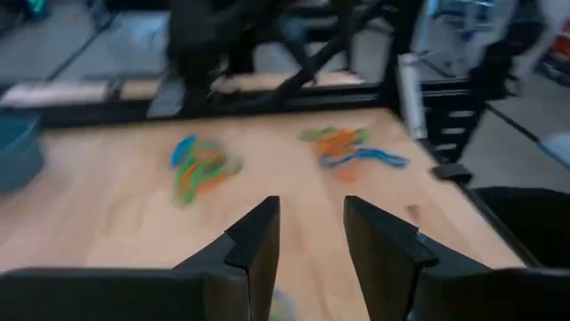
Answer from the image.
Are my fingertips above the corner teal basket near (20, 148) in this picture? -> no
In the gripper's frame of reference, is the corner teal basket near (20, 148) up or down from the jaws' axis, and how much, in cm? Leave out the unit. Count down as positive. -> 5.1
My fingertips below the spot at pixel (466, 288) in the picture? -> no
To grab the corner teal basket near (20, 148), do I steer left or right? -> left
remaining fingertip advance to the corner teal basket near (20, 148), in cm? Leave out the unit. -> 25.3
